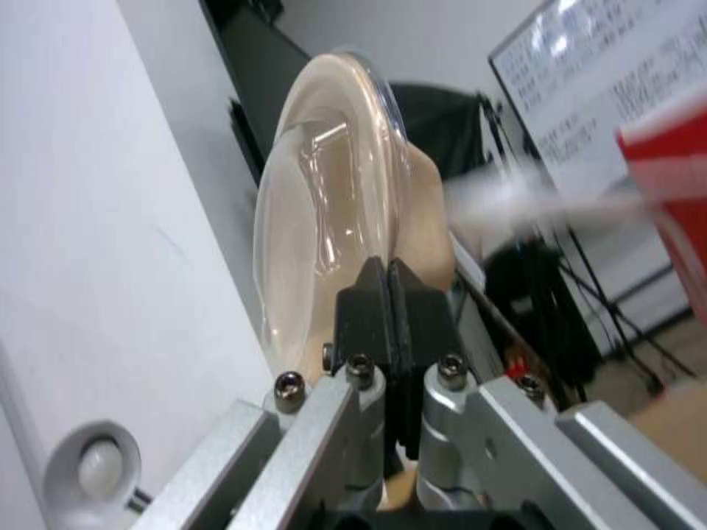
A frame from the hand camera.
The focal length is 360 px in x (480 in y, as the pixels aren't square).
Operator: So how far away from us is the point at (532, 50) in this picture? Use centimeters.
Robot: That's 218.2 centimeters.
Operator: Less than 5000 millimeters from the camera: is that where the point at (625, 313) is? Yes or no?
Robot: Yes.
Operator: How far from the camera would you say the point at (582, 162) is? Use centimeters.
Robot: Estimated at 211.6 centimeters.
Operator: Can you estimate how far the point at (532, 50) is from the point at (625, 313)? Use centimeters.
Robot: That's roughly 137.6 centimeters.
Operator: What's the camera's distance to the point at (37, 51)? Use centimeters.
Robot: About 91.4 centimeters from the camera.
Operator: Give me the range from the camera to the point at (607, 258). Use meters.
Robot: About 2.262 meters from the camera.
